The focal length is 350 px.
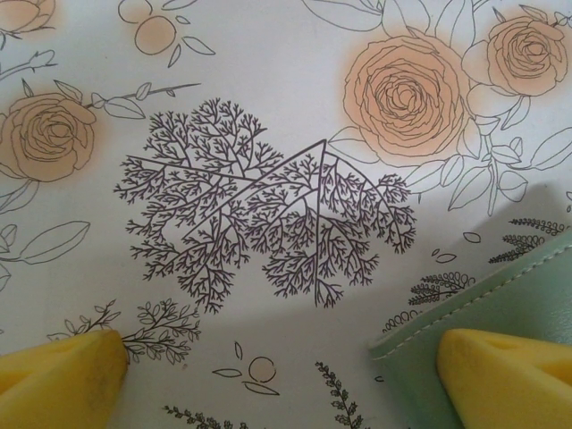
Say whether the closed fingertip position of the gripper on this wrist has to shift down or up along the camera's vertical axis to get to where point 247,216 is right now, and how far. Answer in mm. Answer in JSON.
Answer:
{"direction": "up", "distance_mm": 34}

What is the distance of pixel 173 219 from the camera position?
0.325 feet

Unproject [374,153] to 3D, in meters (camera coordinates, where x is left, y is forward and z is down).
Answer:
(-0.025, 0.103, -0.018)

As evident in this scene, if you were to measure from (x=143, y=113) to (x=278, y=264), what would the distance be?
0.059m

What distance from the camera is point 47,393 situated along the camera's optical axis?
0.213 feet

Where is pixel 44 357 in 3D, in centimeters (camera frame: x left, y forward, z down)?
(5.3, 7.4, 3.0)

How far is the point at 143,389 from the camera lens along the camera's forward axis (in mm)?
95

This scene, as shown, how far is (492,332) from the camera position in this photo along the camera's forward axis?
0.084 m

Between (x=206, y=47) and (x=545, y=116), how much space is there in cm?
10.6

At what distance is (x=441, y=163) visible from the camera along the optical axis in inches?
4.10

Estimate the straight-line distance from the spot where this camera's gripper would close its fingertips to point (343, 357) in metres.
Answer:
0.015

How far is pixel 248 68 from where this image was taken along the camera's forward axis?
10.4 centimetres

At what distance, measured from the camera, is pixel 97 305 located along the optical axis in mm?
96

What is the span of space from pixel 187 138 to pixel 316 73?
4.3 cm

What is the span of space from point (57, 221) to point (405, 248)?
10.0cm

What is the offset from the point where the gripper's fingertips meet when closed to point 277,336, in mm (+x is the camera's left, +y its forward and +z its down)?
(5, 4, 0)

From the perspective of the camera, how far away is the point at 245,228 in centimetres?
10.0

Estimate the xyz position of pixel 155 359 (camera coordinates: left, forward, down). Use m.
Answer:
(0.037, 0.096, 0.040)

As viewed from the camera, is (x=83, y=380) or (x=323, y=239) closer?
(x=83, y=380)

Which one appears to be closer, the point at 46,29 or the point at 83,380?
the point at 83,380

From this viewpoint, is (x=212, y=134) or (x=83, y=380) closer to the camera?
(x=83, y=380)

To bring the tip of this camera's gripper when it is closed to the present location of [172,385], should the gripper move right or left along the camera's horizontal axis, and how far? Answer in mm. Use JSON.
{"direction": "left", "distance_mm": 34}

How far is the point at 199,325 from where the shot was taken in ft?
0.318

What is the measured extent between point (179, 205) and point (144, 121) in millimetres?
27

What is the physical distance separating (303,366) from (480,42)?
11.2 cm
